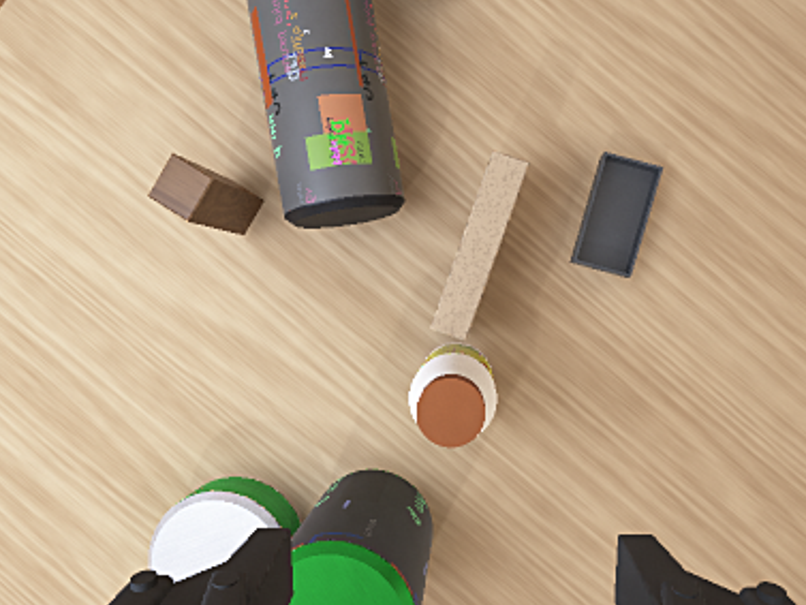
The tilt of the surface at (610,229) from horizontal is 0°.
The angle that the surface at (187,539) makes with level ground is 0°.
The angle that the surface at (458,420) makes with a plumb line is 90°.
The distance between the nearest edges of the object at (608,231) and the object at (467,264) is 1.6 inches.
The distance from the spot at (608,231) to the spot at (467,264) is 4.1 inches.
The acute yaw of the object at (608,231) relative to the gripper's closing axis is 75°.
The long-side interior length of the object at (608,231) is 2.4 inches.
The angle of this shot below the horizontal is 83°.
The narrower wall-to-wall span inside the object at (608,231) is 1.2 inches.
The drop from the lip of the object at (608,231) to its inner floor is 0.4 inches.
